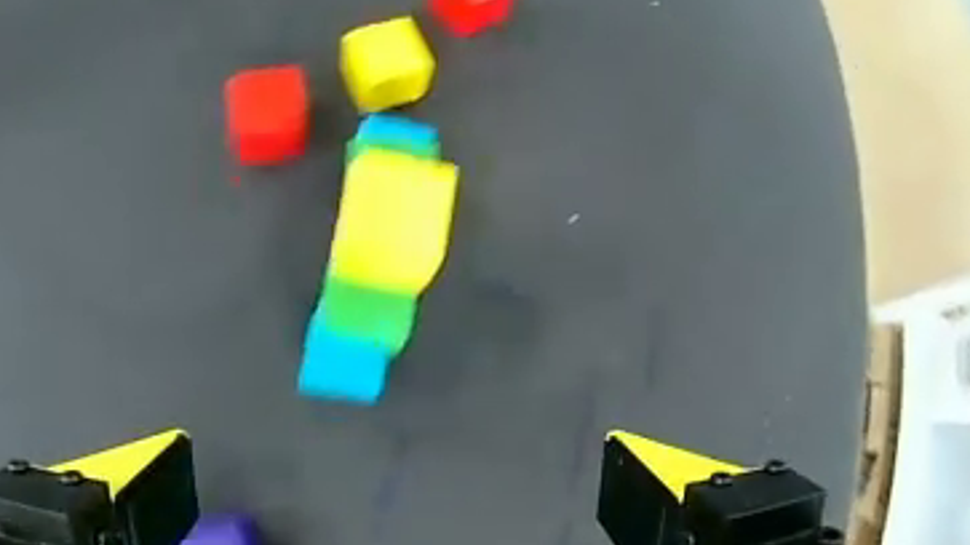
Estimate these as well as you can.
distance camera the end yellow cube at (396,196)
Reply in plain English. The end yellow cube at (396,196) lies at roughly 6.4 in from the camera.
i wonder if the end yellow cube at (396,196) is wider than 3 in No.
